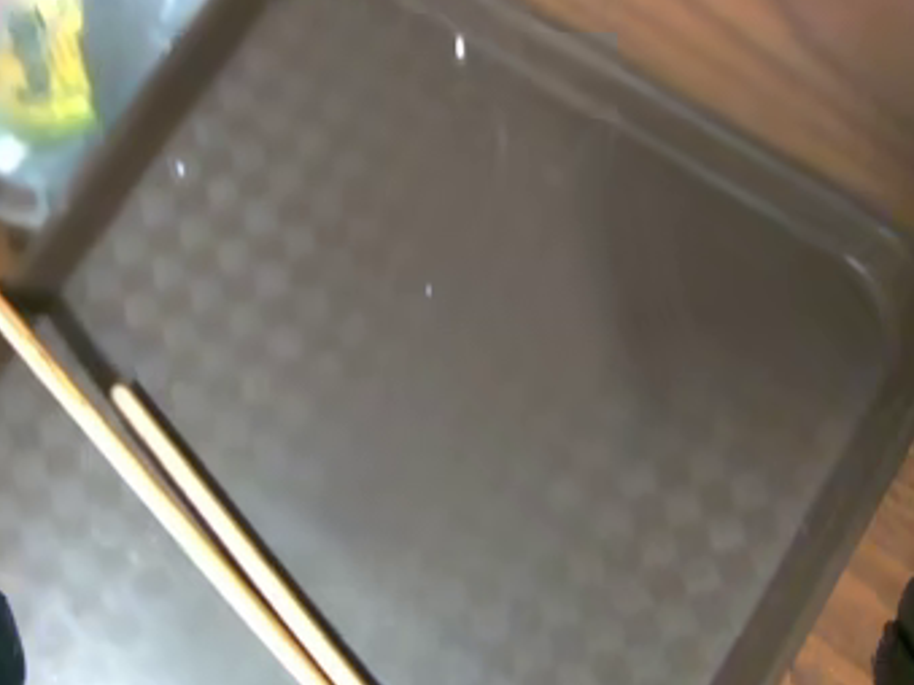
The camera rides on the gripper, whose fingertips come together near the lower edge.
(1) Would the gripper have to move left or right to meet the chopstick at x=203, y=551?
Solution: Left.
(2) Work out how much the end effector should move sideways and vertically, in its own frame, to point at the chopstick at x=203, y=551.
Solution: 84 millimetres left, 125 millimetres down.
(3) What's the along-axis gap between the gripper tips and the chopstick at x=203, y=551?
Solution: 178 millimetres.
